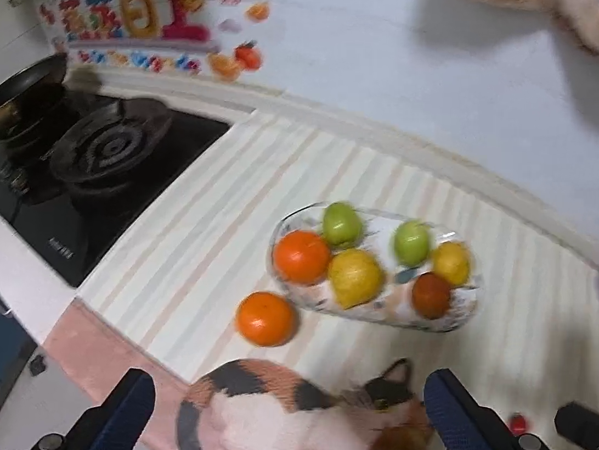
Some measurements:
Tell me the distance from the camera to the orange at (265, 317). Report lengths in inches. Reply in plain English. The orange at (265, 317) sits about 13.5 in away.
Tell me the distance from the camera to the stove. Report lengths in inches. Reply in plain English. The stove sits about 18.4 in away.
Tell me the distance from the camera to the lemon at (356, 278). Report lengths in inches. Reply in plain English. The lemon at (356, 278) sits about 13.8 in away.
Edge to edge, how wide is the orange at (265, 317)? Report lengths in inches. Reply in plain English. Approximately 2.5 in.
Judging by the image, how wide do you think the lemon at (356, 278) is? Report lengths in inches. Reply in plain English. It measures about 2.2 in.
